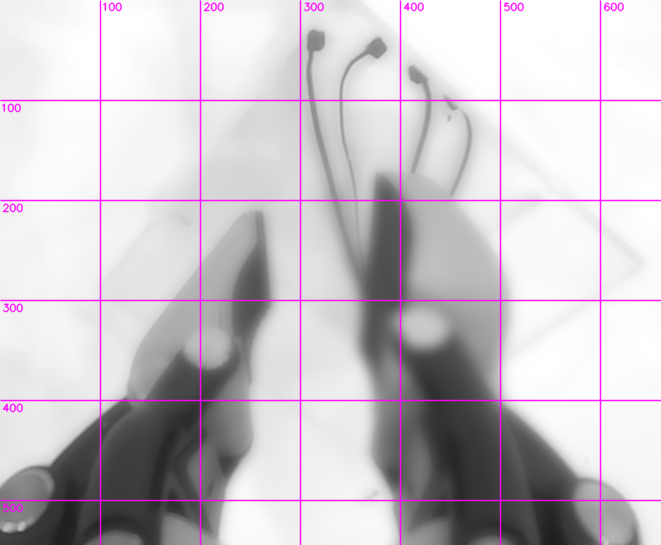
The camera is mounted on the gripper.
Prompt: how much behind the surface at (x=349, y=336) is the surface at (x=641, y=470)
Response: about 35 mm

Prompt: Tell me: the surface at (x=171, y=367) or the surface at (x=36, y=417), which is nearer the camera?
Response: the surface at (x=171, y=367)

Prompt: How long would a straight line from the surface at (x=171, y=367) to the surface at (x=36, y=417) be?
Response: about 165 mm

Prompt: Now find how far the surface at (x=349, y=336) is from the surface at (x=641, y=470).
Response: about 134 mm

